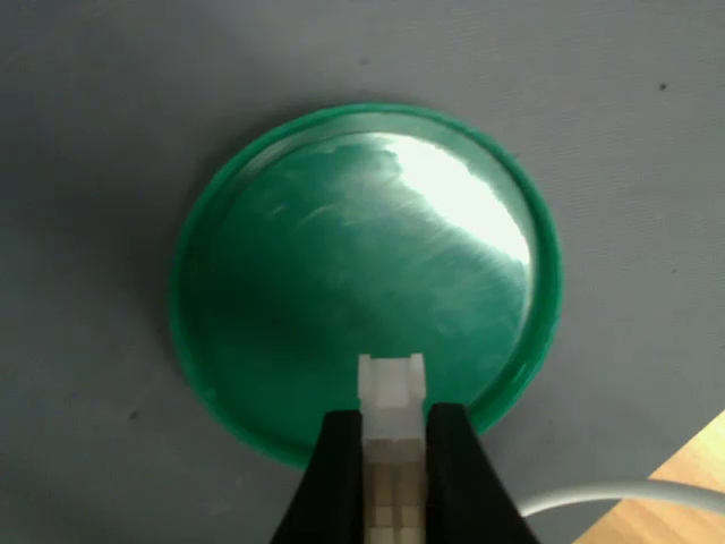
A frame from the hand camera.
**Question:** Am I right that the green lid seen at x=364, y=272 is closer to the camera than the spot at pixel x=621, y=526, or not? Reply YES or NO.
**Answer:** YES.

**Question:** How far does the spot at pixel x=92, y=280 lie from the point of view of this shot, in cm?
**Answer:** Around 15.8 cm.

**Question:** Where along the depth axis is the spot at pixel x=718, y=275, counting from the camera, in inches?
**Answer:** Around 6.7 in.

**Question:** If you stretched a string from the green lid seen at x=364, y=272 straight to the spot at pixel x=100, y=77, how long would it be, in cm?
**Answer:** Around 7.0 cm.

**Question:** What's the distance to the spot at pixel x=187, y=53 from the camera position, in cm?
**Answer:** Around 14.4 cm.

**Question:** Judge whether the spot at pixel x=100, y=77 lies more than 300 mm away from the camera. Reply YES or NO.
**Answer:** NO.

